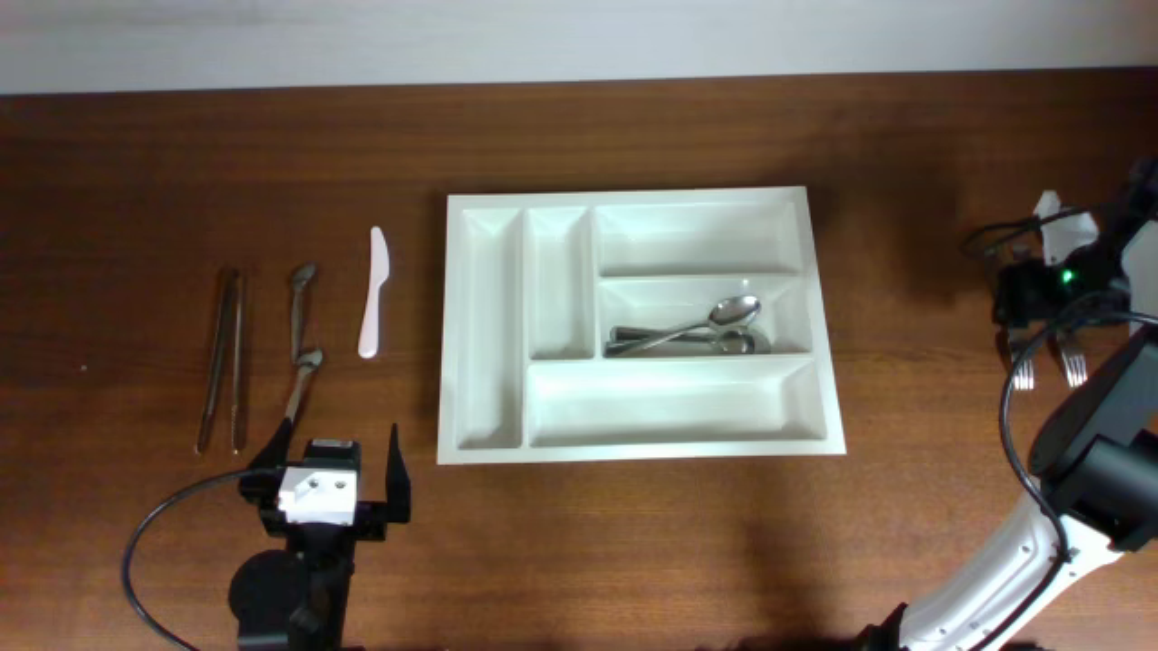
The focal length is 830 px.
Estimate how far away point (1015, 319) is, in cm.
85.2
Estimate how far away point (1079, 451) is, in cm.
53.5
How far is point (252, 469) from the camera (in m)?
0.704
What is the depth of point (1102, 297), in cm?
77.3
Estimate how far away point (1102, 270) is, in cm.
74.5
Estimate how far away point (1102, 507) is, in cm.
54.7
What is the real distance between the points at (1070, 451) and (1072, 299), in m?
0.327
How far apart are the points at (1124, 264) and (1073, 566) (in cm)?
25.4
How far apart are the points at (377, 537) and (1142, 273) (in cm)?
66.4
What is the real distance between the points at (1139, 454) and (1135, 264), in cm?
19.4
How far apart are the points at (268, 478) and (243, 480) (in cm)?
2.3
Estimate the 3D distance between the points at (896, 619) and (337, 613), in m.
0.476
